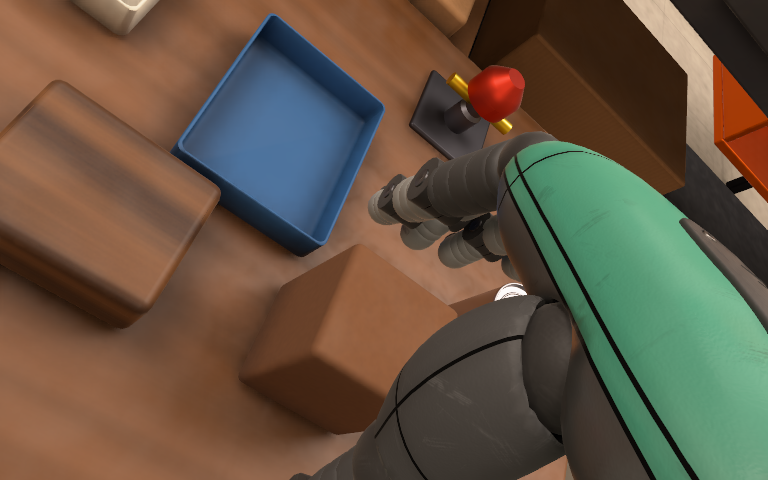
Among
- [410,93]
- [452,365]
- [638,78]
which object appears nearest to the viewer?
[452,365]

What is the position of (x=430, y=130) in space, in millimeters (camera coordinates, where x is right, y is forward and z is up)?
(52, 665, 122)

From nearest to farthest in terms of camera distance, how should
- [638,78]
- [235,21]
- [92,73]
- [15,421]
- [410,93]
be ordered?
[15,421]
[92,73]
[235,21]
[410,93]
[638,78]

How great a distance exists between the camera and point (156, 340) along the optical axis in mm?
426

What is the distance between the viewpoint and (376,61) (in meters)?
0.660

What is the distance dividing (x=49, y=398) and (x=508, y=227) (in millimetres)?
362

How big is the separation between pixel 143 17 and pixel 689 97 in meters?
3.472

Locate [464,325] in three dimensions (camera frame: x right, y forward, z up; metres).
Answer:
(0.014, 0.105, -0.015)

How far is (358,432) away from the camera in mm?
499

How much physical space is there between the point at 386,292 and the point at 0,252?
24.0cm

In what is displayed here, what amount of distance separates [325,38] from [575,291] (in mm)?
579

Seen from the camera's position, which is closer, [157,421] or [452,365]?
[452,365]

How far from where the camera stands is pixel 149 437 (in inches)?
15.86

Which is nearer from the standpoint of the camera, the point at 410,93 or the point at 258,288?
the point at 258,288

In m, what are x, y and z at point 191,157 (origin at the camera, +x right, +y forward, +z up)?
(-0.144, 0.446, 0.062)

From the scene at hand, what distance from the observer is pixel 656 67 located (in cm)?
148.7

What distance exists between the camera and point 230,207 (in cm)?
48.4

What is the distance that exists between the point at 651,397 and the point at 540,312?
0.089 feet

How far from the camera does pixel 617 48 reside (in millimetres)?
1386

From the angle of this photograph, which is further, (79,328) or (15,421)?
(79,328)

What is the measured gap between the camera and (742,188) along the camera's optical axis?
3177 millimetres

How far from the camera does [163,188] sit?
1.316 feet

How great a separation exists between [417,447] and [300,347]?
28.0cm
